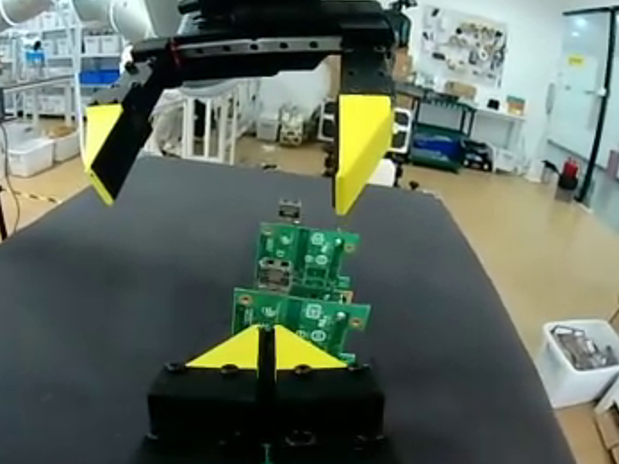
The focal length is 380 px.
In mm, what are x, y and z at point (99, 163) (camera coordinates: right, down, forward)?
(-79, -25, 124)

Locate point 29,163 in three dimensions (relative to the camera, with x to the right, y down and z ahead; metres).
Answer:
(-2.292, -0.514, 2.441)

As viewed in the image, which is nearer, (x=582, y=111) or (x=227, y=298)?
(x=227, y=298)

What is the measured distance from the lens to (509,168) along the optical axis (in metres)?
4.155

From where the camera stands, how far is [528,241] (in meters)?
2.466

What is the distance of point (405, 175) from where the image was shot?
11.490 feet

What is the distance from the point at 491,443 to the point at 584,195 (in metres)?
4.485

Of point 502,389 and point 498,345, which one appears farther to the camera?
point 498,345

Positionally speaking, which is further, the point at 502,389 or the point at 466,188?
the point at 466,188

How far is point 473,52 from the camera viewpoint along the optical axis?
389.3 centimetres

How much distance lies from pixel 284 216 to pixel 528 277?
224.1 centimetres

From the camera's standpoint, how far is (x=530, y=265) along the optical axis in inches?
84.67

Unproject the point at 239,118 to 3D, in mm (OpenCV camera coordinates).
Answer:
(-724, -1184, 3783)

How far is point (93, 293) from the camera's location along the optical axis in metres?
0.360

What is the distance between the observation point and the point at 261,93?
13.703ft

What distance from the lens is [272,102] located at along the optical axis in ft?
13.793

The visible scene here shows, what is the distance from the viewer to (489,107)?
4.083 meters

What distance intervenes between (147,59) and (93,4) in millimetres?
517

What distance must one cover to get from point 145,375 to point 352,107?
27.7 centimetres

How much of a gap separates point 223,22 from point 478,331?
396 millimetres

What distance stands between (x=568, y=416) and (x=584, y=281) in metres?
1.306

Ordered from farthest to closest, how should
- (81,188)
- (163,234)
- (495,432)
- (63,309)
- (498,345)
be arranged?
(81,188) → (163,234) → (498,345) → (63,309) → (495,432)

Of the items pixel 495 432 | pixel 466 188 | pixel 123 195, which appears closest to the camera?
pixel 495 432
